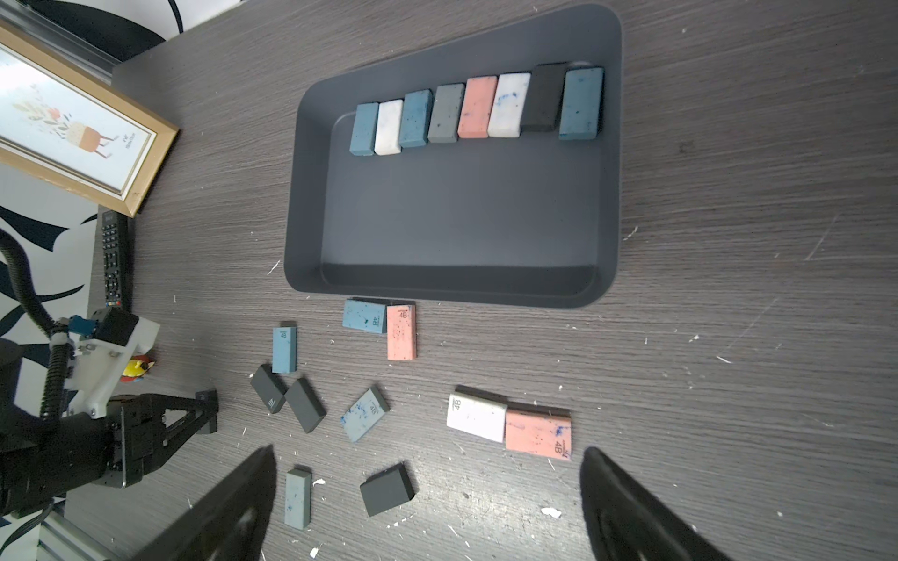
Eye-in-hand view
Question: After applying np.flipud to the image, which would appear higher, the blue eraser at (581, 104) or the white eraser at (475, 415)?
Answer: The white eraser.

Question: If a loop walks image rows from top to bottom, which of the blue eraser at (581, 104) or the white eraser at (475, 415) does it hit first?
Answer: The blue eraser.

